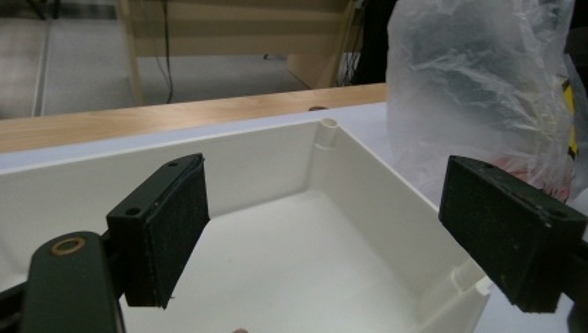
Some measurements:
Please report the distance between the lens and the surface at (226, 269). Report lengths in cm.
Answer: roughly 24 centimeters
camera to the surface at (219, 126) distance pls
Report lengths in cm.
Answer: roughly 40 centimeters
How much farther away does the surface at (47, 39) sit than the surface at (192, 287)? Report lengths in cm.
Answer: roughly 186 centimeters
